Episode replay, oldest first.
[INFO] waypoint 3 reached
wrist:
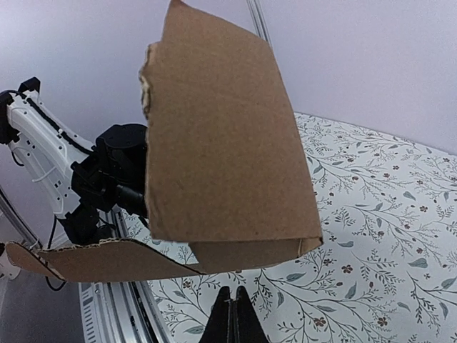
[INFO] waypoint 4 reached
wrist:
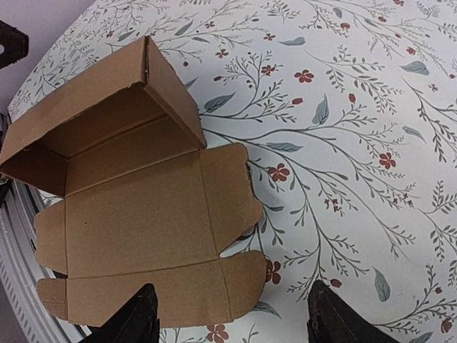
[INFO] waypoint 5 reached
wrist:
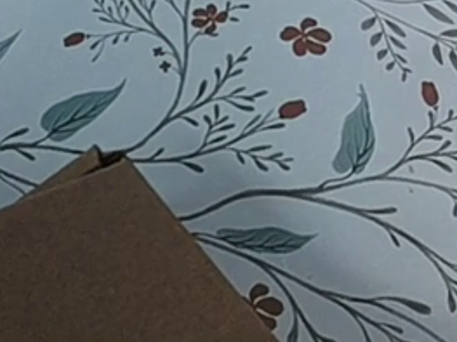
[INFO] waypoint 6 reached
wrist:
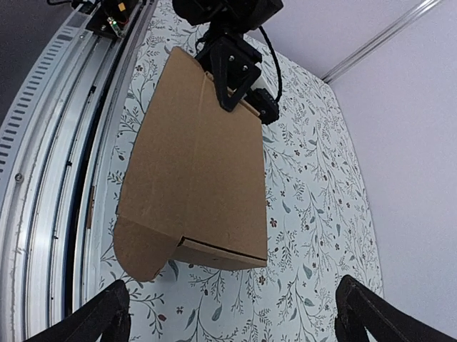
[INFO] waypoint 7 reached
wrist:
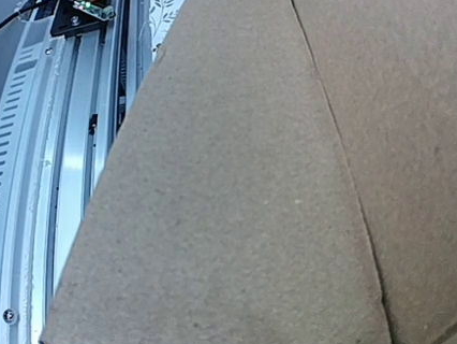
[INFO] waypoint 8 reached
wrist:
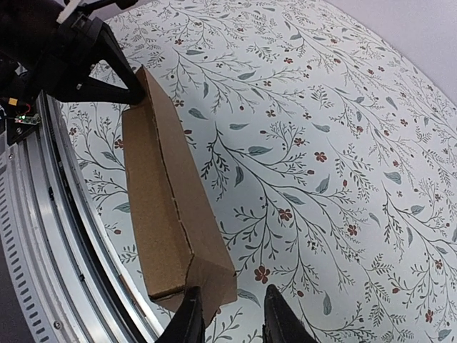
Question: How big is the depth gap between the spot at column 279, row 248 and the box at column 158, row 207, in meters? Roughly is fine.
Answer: around 0.11m

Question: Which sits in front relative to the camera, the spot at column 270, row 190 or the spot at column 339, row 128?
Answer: the spot at column 270, row 190

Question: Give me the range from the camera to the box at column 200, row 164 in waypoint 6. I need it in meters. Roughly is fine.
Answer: around 0.19m

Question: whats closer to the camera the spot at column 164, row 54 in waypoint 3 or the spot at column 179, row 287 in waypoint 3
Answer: the spot at column 164, row 54 in waypoint 3

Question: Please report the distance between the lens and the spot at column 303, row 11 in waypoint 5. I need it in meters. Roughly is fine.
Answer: around 0.21m

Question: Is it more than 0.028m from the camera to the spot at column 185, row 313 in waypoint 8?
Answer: yes

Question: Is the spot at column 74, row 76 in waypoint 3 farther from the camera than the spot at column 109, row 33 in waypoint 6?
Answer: yes

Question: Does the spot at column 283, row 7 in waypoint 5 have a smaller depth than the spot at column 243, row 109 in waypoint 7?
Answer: no

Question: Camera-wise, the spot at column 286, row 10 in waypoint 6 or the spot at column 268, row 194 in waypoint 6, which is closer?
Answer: the spot at column 268, row 194 in waypoint 6

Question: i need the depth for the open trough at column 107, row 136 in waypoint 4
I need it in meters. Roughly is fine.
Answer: around 0.24m

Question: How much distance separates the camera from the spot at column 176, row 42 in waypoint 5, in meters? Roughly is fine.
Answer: around 0.21m

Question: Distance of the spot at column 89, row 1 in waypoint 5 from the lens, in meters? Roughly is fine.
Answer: around 0.21m

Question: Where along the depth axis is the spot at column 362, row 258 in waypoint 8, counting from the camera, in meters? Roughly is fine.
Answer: around 0.25m

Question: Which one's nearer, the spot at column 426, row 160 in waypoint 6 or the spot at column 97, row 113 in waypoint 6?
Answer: the spot at column 97, row 113 in waypoint 6

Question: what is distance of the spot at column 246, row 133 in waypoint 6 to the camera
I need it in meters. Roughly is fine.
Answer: around 0.25m

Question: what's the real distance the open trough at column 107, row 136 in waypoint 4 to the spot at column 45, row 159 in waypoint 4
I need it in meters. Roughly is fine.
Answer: around 0.08m

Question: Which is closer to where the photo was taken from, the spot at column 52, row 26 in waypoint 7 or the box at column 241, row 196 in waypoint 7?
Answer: the box at column 241, row 196 in waypoint 7

